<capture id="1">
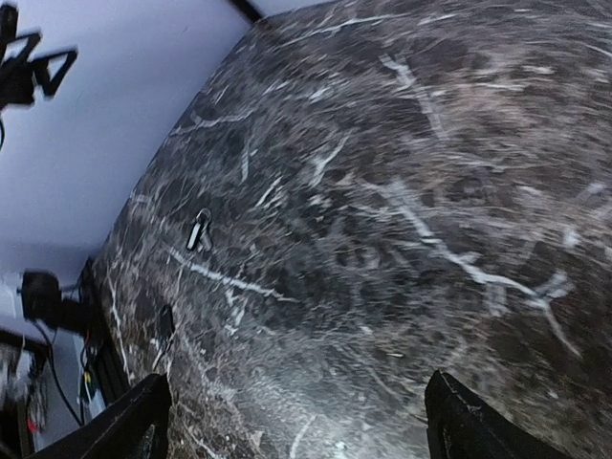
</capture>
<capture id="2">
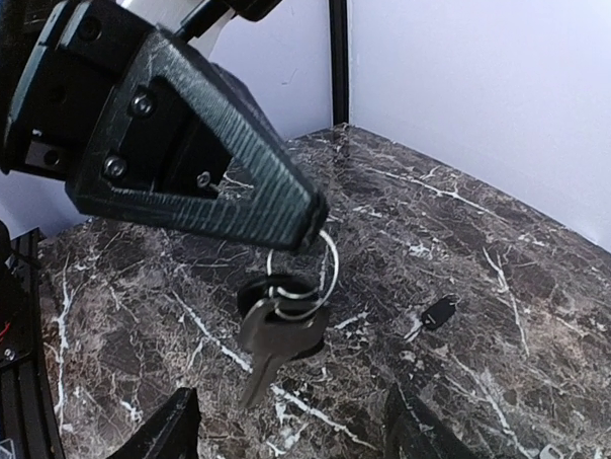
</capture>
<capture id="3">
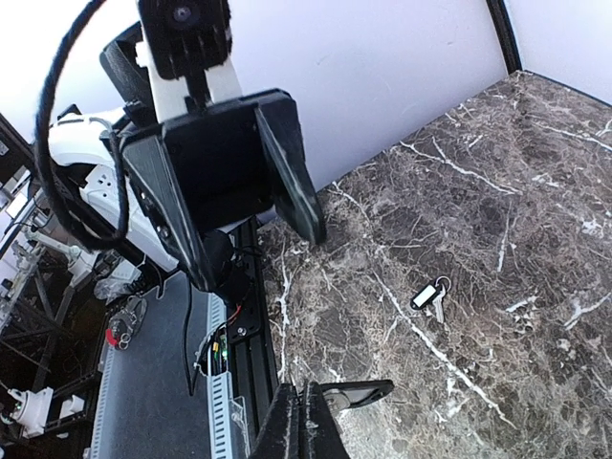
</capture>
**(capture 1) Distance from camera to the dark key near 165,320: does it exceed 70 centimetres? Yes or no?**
No.

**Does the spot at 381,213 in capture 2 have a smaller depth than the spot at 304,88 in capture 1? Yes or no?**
No.

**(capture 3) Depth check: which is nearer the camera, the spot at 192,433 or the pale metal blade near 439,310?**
pale metal blade near 439,310

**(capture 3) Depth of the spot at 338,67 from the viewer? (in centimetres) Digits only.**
57.6

